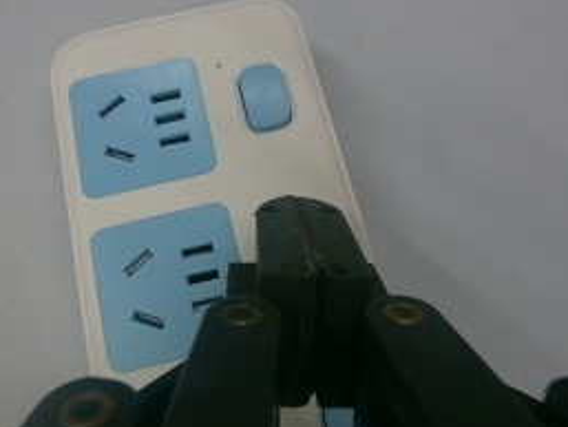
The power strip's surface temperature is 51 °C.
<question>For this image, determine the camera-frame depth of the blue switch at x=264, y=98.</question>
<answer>4.8 inches</answer>
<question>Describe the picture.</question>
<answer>A black gripper is held over a white power strip with blue socket panels and a blue button, lying on a plain greyish surface.</answer>
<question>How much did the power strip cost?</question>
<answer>Can't tell from the photo.</answer>
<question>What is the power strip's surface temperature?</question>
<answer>51 °C.</answer>
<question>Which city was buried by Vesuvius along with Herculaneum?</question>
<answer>Pompeii was buried by the eruption in AD 79.</answer>
